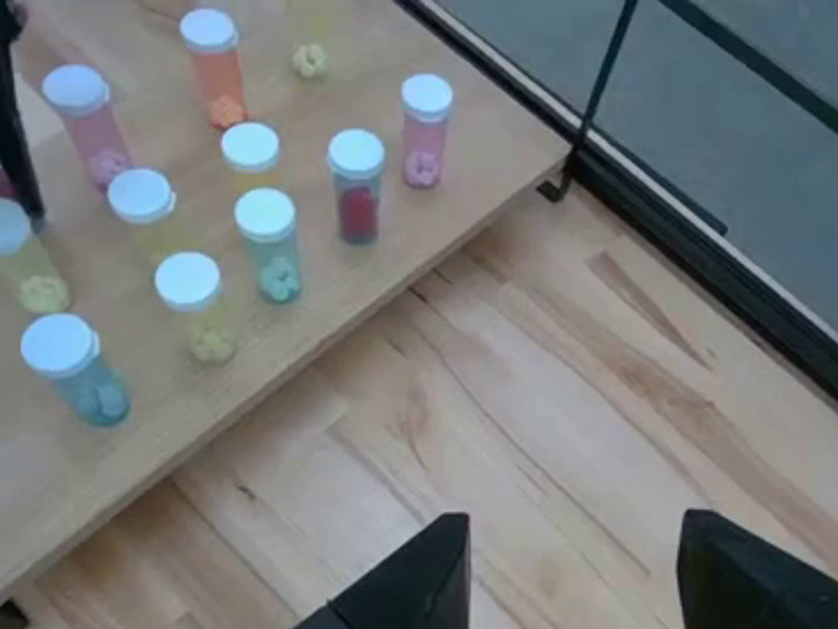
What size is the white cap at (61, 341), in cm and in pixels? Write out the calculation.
Actual size ≈ 2.6 cm
Edges: (34, 369), (81, 322)
Size in pixels = √((81 − 34)² + (369 − 322)²) = 66 px
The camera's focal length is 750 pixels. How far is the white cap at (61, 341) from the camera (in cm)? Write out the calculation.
Distance = focal length × actual size / size in pixels = 750 × 2.6 / 66 = 29.5 cm
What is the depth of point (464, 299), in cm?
46.8
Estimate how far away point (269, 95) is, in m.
0.452
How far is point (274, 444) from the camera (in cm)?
40.7
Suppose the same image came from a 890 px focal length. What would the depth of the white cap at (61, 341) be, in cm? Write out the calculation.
Distance = focal length × actual size / size in pixels = 890 × 2.6 / 66 = 35.1 cm
